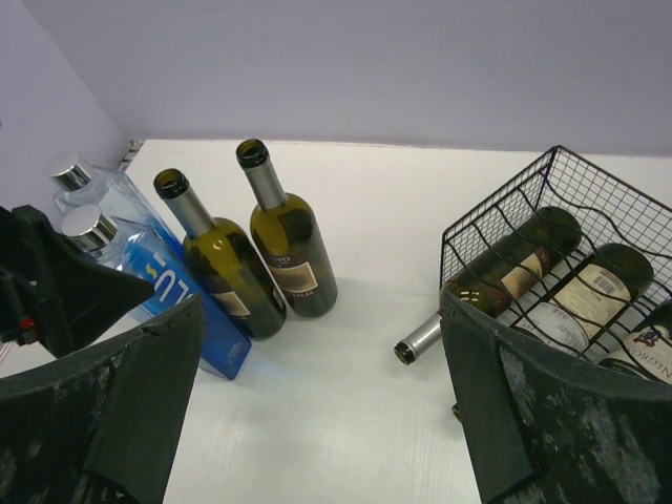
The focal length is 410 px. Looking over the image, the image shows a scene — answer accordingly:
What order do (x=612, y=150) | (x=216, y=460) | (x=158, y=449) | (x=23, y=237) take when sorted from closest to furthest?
(x=158, y=449) → (x=23, y=237) → (x=216, y=460) → (x=612, y=150)

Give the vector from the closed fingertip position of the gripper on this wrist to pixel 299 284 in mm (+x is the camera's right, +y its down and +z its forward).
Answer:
(-41, 16, 351)

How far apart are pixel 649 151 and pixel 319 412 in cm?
65.7

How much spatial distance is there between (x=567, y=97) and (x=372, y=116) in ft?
1.00

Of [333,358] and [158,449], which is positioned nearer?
[158,449]

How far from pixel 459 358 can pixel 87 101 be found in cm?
93.4

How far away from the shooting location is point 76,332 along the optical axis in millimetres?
279

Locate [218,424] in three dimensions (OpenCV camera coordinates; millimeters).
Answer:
(-154, 219, 526)

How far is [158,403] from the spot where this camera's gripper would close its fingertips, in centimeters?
6.1

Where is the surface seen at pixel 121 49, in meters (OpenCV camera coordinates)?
(-0.383, -0.360, 0.717)

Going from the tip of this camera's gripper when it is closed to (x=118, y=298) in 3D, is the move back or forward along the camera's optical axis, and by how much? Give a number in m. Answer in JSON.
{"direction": "forward", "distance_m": 0.153}

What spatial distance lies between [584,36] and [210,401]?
0.69 metres

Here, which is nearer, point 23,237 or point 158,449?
point 158,449

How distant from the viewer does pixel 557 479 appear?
0.07m

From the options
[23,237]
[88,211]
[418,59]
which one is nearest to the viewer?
[23,237]

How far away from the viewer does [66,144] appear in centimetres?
77.3

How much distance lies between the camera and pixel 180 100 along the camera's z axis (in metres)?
0.79

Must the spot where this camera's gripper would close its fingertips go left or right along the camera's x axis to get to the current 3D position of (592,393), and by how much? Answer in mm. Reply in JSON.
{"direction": "right", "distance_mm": 46}

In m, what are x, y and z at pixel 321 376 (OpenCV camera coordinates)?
(-0.022, 0.160, 0.541)

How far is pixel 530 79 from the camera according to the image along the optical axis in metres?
0.60

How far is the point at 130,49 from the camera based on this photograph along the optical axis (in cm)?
71.3

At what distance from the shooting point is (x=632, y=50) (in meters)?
0.54

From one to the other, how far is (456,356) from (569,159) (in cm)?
68.2

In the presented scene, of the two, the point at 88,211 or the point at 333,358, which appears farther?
the point at 333,358

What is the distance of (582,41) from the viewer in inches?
21.41

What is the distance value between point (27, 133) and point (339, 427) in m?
0.71

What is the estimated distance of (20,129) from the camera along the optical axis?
68.9cm
